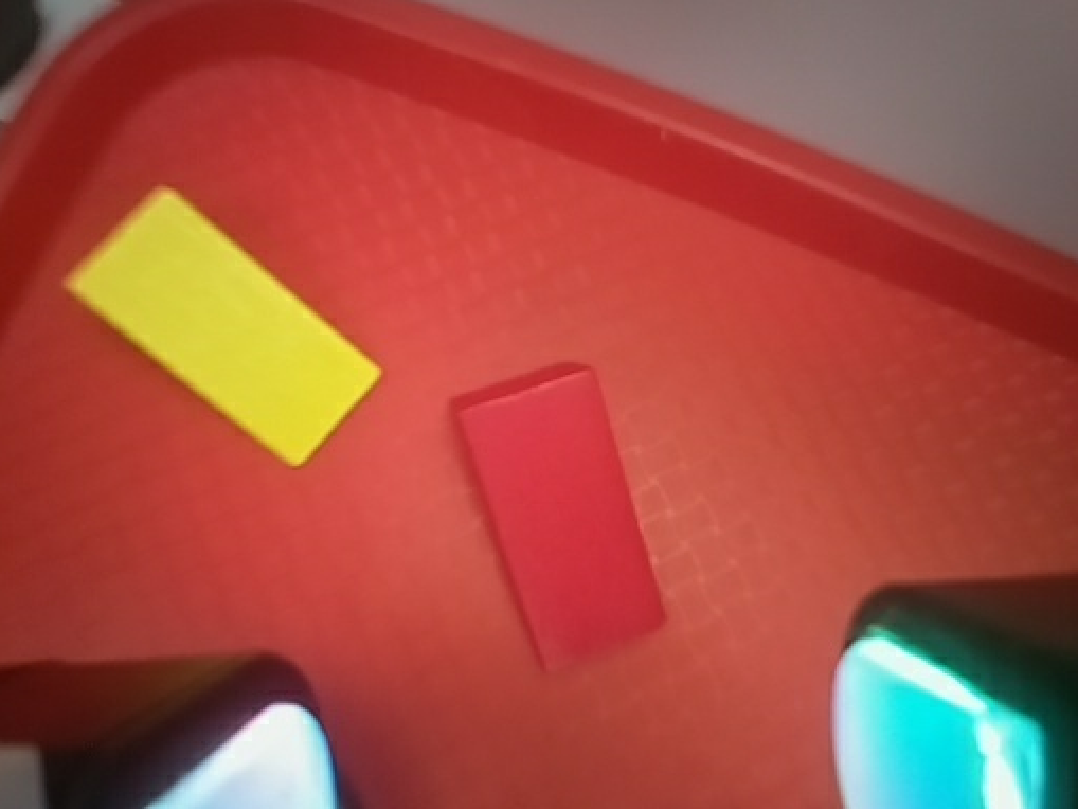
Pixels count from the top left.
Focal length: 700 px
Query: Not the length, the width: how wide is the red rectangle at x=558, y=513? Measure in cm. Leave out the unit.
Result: 2.9
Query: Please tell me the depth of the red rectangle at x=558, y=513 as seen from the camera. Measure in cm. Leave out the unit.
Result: 14.3
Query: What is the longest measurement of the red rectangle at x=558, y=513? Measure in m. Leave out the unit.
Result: 0.059
